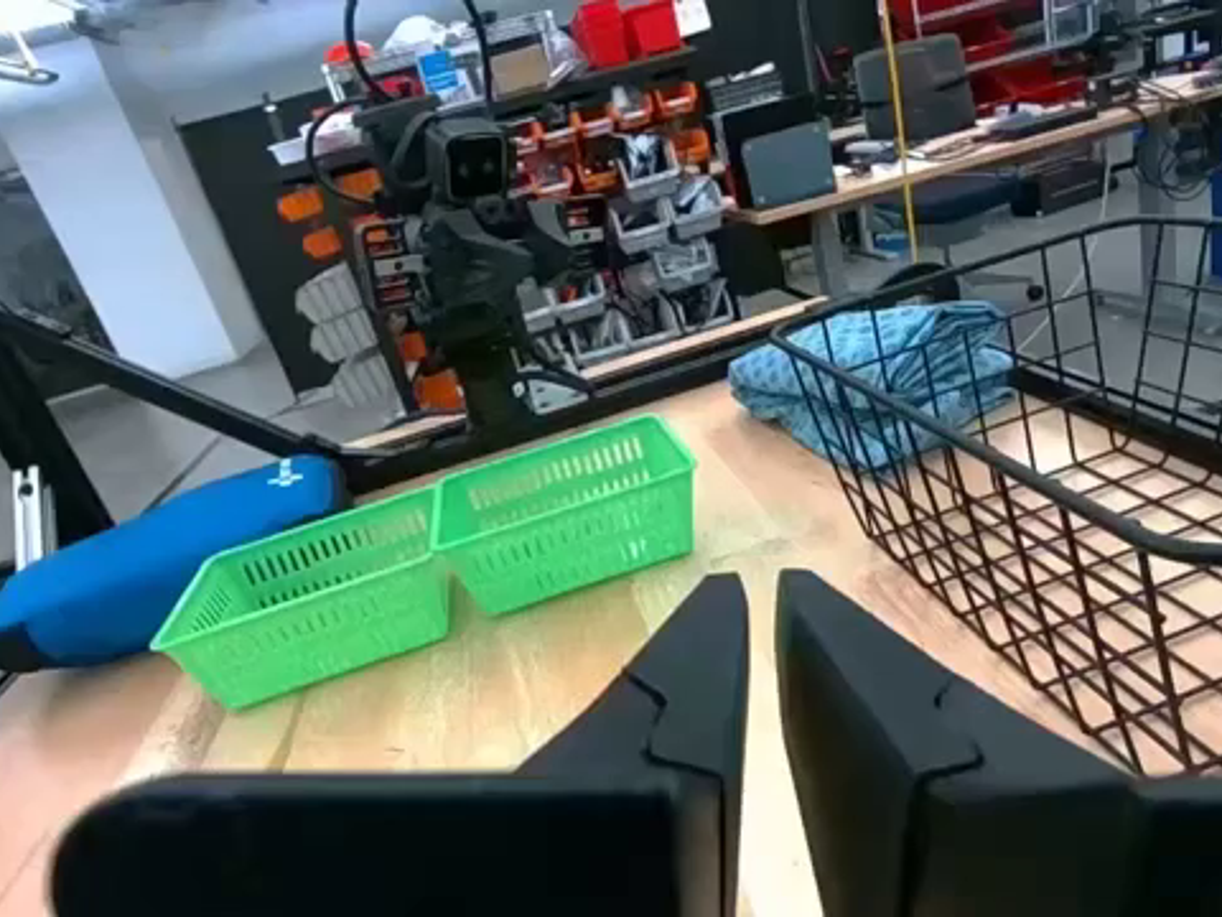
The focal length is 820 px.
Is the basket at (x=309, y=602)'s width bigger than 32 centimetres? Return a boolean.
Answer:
False
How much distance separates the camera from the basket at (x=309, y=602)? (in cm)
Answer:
I'd estimate 42.4 centimetres.
